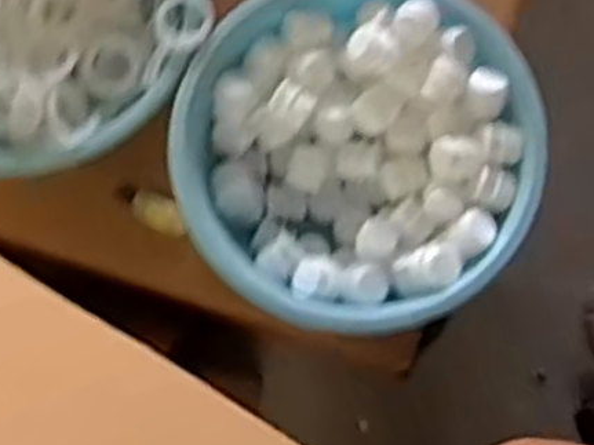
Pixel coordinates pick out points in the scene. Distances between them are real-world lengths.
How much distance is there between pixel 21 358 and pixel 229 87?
1.763 feet

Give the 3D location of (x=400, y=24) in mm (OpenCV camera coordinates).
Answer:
(106, -203, 1014)

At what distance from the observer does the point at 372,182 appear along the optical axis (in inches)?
41.33

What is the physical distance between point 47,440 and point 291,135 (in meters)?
0.575

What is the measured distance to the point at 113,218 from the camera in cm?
110.4

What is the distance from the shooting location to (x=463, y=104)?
1019 millimetres

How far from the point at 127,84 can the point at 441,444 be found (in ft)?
2.090

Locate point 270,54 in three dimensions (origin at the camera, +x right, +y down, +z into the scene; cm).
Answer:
(-2.6, -17.3, 102.5)

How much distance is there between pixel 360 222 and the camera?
106.1 centimetres

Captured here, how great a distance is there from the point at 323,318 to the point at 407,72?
0.264 m

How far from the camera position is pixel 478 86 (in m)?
1.008

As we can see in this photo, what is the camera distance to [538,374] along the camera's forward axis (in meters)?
1.326

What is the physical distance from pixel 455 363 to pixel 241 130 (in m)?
0.483

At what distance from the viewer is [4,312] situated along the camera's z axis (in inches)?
22.27

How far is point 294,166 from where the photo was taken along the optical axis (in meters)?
1.040

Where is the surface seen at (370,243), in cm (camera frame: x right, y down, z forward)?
(7.5, 2.0, 102.1)

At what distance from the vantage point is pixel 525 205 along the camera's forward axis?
1.011 m
